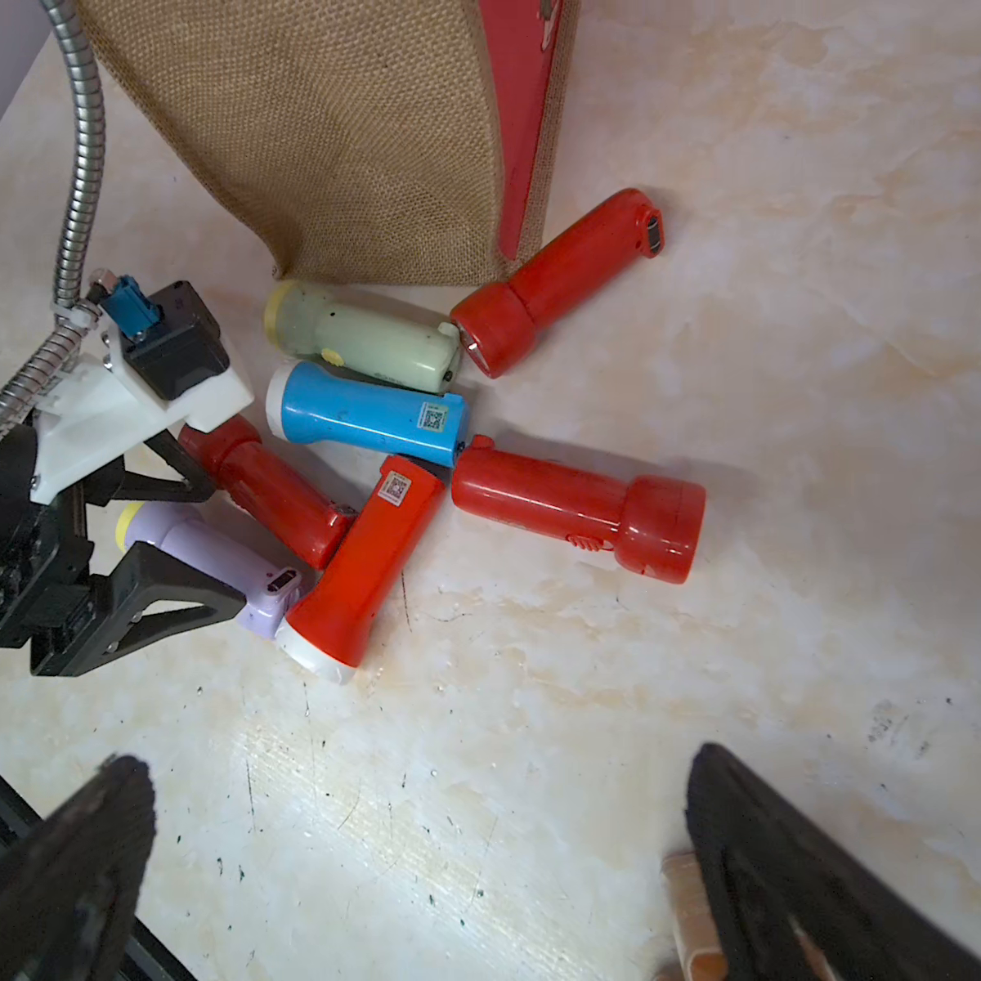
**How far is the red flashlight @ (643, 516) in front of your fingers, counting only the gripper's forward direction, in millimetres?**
158 mm.

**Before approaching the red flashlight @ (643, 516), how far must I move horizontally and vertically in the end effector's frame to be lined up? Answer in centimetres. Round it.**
Move 10 cm right and 4 cm down.

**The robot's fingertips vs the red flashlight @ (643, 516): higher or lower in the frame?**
In the frame, the robot's fingertips appear lower than the red flashlight @ (643, 516).

